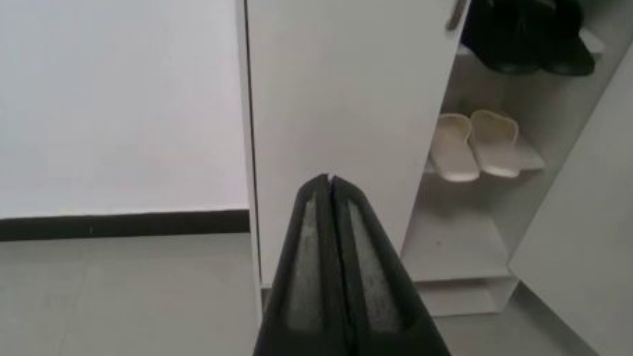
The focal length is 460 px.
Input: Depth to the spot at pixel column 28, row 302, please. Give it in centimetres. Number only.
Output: 95.8
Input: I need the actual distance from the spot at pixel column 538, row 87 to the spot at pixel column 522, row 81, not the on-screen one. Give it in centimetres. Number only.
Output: 5.3
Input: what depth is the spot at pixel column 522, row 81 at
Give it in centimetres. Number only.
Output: 90.4
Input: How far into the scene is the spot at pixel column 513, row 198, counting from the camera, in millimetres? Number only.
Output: 940
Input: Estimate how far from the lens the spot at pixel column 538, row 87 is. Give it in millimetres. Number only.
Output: 856
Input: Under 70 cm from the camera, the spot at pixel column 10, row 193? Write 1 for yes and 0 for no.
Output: 0
